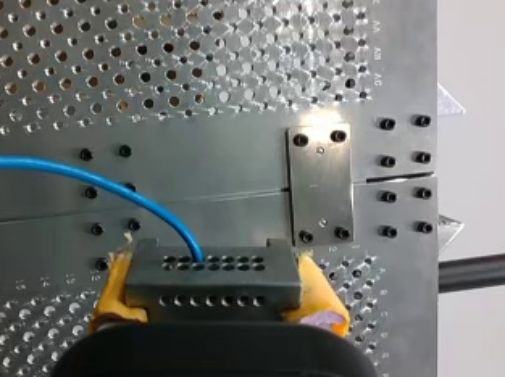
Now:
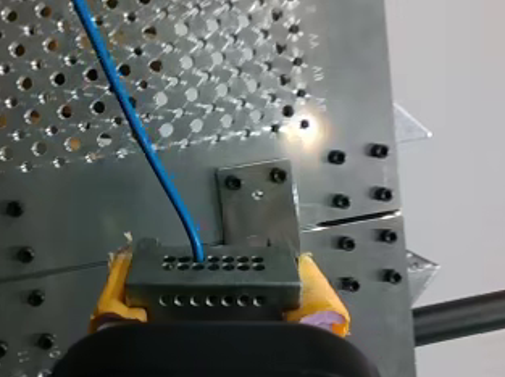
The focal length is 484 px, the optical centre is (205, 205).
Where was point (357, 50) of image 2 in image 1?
[411, 36]
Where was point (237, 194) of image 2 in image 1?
[303, 150]
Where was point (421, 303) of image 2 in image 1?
[447, 258]
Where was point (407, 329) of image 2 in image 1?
[433, 275]
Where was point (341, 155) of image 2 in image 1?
[391, 122]
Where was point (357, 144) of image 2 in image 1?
[405, 114]
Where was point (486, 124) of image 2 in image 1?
out of view
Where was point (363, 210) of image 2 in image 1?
[406, 170]
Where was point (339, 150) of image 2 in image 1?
[390, 118]
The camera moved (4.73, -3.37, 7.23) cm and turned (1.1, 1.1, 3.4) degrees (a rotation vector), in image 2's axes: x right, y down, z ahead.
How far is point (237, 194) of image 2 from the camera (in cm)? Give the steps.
Match in image 1: (303, 150)
Lens distortion: small
Without the rotation = (303, 150) rotated by (-1.1, -1.1, -3.4) degrees = (290, 154)
Parallax in x = 290 - 237 = 53 px
Pixels from centre = 290 - 205 = 85 px
Depth = (focal length · move right - pixels from centre · move ahead) / parallax = (484 · 4.73 - 85 · 7.23) / 53 = (2289.32 - 614.55) / 53 = 1674.77 / 53 = 31.6 cm
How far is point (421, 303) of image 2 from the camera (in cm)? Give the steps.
Match in image 1: (447, 258)
Lens distortion: small
Without the rotation = (447, 258) rotated by (-1.1, -1.1, -3.4) degrees = (439, 253)
Parallax in y = 253 - 303 = -50 px
Pixels from centre = 253 - 205 = 48 px
Depth = (focal length · move down - pixels from centre · move ahead) / parallax = (484 · (-3.37) - 48 · 7.23) / (-50) = (-1631.08 - 347.04) / (-50) = -1978.12 / (-50) = 39.6 cm
